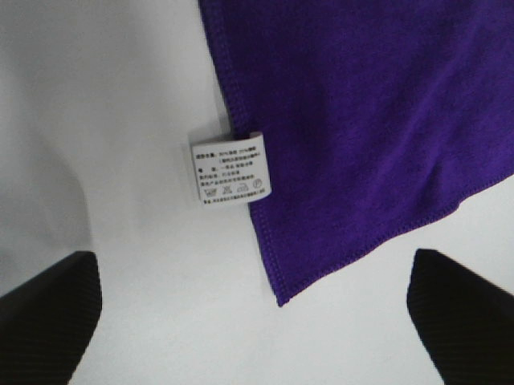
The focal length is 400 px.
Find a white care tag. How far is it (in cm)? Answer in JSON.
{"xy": [230, 168], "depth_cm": 14.8}
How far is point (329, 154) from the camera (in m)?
0.170
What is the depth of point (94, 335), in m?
0.144
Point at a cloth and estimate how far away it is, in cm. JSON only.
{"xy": [379, 100], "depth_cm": 17.5}
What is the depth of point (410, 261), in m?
0.211
